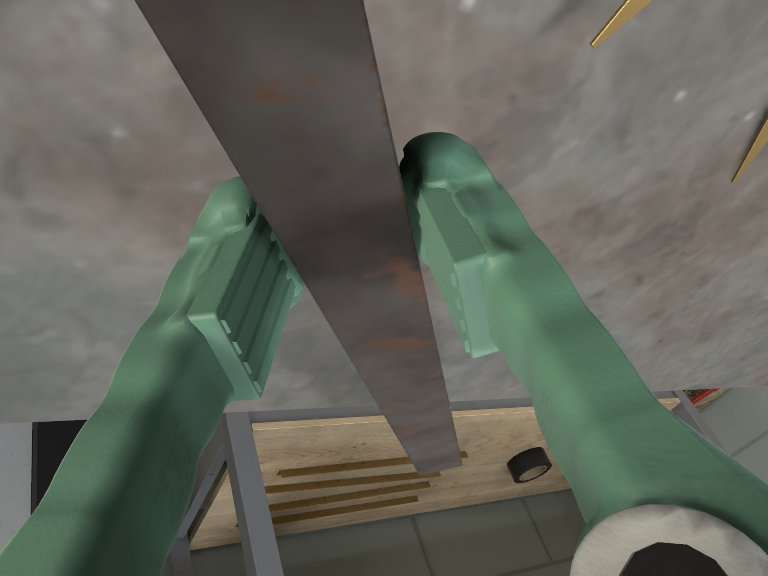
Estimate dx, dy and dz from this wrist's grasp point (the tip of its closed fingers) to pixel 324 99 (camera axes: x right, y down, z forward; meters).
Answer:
(-0.001, -0.011, -0.047)

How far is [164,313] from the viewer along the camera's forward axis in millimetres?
107

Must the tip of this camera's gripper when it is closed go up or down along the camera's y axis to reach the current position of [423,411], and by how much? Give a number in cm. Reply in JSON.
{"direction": "down", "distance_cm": 6.2}

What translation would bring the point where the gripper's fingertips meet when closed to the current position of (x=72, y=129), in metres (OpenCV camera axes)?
(-0.088, -0.033, 0.056)

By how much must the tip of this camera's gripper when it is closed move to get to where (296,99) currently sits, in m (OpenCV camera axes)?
(-0.005, -0.011, -0.048)

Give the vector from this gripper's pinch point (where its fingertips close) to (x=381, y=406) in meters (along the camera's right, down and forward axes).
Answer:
(0.006, 0.057, 0.087)

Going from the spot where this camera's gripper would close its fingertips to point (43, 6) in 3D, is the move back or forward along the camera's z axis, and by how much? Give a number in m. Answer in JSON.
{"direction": "forward", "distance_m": 0.028}

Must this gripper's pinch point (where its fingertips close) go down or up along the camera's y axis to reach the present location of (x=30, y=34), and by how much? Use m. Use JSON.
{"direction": "up", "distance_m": 0.052}

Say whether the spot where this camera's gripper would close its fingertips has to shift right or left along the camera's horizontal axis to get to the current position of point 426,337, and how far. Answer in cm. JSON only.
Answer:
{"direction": "right", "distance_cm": 1.9}

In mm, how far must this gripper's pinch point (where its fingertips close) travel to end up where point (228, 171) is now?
102

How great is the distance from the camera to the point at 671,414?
0.07 metres

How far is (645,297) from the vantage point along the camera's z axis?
399mm

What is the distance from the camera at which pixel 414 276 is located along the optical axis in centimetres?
14.0

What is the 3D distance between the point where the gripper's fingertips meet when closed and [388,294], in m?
0.02

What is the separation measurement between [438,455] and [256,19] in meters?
0.27

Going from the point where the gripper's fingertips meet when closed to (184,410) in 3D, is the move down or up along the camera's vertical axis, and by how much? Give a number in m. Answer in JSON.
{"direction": "down", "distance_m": 0.034}

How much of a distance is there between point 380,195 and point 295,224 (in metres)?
0.02

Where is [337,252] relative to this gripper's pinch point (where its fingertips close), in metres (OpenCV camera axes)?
(-0.002, 0.008, -0.010)

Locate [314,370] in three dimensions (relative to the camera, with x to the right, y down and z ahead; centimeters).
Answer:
(-3.8, 4.5, 33.7)

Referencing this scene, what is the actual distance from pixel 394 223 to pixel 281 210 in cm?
2.3
